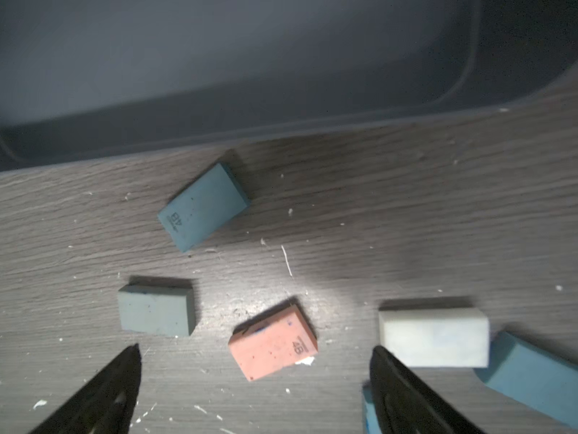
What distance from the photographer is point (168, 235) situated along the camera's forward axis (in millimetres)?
135

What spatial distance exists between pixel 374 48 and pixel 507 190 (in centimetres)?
8.2

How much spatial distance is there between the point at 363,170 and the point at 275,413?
5.71 inches

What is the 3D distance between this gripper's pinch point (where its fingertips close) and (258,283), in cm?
4.6

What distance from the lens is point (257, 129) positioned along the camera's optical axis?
0.389 ft

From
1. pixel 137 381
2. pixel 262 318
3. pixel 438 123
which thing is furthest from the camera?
pixel 262 318

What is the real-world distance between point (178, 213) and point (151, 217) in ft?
0.085

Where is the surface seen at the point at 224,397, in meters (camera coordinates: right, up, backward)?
(-0.043, -0.109, -0.153)

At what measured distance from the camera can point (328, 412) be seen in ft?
0.484

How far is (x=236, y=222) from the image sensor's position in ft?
0.430

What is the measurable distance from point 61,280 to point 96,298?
0.029m

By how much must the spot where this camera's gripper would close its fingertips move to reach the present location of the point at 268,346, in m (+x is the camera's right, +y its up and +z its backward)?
(-0.001, -0.015, -0.038)

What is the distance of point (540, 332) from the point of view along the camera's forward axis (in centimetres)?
12.9

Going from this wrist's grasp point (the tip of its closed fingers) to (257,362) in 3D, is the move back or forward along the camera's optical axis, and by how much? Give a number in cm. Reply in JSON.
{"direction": "forward", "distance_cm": 4.0}

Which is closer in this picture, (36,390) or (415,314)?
(415,314)

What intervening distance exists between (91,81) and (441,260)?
200 millimetres

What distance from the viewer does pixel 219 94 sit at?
0.117 m

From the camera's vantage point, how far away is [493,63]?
0.100m

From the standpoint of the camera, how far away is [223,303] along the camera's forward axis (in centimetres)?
14.1

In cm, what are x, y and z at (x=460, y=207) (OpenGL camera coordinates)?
(7.7, 0.4, -12.2)

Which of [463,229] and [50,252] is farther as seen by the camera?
[50,252]

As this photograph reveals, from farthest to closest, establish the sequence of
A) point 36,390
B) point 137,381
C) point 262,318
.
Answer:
point 36,390 > point 262,318 > point 137,381

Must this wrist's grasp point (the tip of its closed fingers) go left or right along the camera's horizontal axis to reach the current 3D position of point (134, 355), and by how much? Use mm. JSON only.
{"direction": "left", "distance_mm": 47}

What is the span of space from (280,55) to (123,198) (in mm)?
113

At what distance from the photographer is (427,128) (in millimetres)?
117

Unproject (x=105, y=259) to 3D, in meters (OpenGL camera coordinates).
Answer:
(-0.118, -0.025, -0.143)
